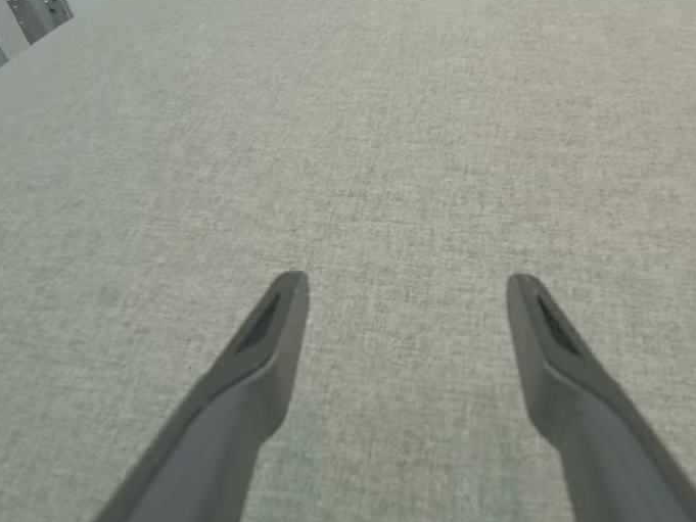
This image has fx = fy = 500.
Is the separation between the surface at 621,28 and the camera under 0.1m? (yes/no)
no
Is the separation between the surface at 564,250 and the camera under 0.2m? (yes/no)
yes
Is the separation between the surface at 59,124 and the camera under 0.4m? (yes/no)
yes
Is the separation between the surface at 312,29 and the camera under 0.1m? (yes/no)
no
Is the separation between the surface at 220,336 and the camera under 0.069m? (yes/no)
no
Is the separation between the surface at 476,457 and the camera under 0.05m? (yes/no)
no
